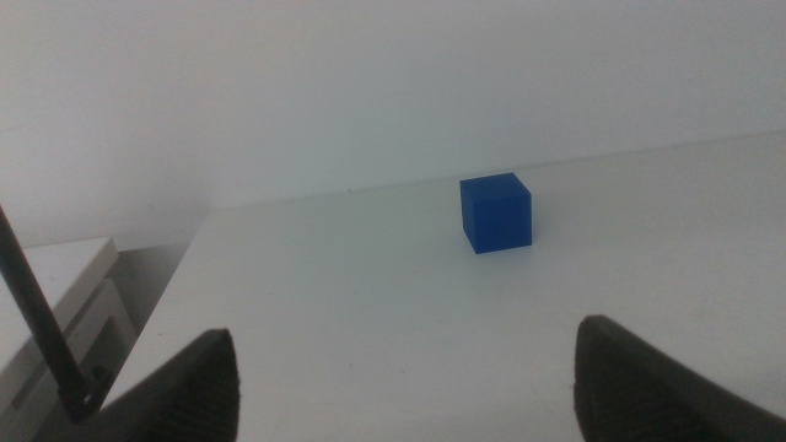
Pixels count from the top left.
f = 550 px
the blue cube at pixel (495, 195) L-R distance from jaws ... 8.4 cm right.
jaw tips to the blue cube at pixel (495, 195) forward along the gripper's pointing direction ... 34.6 cm.
